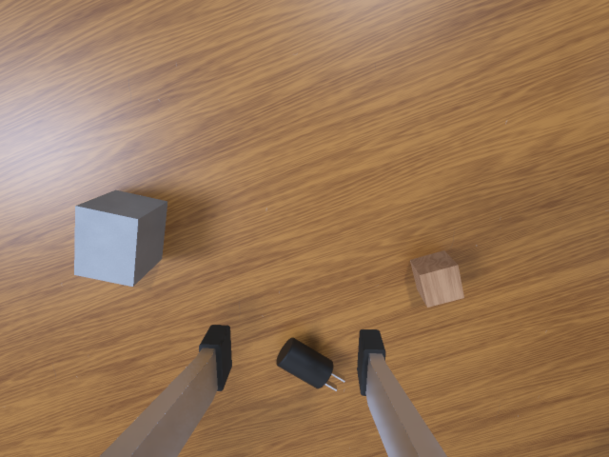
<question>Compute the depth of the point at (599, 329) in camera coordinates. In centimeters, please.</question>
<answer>31.9 centimeters</answer>
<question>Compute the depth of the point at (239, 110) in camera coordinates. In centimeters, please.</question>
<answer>26.8 centimeters</answer>
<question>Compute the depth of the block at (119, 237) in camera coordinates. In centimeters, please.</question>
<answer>24.9 centimeters</answer>
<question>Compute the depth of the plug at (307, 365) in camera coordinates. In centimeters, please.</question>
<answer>31.2 centimeters</answer>
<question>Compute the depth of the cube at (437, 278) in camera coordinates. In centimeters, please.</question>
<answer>27.4 centimeters</answer>
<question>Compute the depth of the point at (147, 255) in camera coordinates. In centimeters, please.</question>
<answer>27.6 centimeters</answer>
